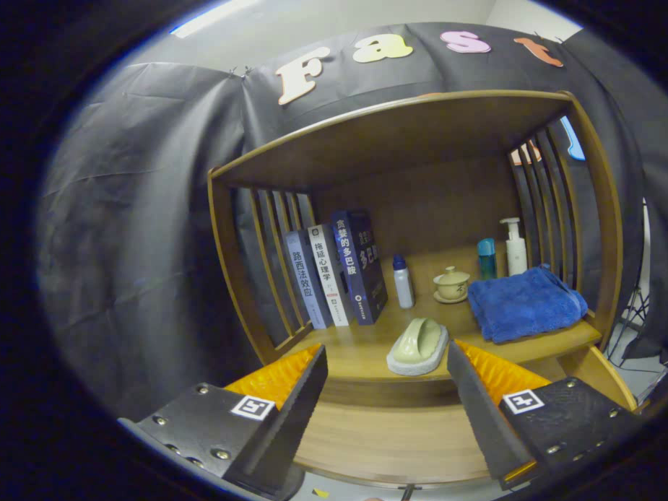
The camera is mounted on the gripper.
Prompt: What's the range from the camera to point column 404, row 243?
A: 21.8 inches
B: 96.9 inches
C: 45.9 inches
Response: A

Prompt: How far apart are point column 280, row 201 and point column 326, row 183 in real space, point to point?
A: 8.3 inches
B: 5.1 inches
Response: B

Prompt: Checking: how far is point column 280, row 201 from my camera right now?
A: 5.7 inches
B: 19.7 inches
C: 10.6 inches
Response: B

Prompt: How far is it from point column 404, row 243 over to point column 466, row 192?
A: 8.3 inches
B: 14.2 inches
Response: A

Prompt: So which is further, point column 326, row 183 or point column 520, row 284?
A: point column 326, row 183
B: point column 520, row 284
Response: A

